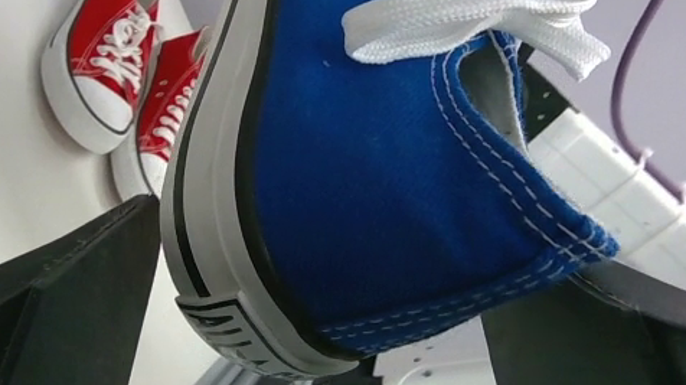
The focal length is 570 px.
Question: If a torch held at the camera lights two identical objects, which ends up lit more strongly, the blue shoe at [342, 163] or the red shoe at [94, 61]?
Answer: The blue shoe

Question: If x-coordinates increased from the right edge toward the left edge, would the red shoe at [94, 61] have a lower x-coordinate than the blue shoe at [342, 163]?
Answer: No

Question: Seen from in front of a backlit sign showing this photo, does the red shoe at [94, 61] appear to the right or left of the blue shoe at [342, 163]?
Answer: Left

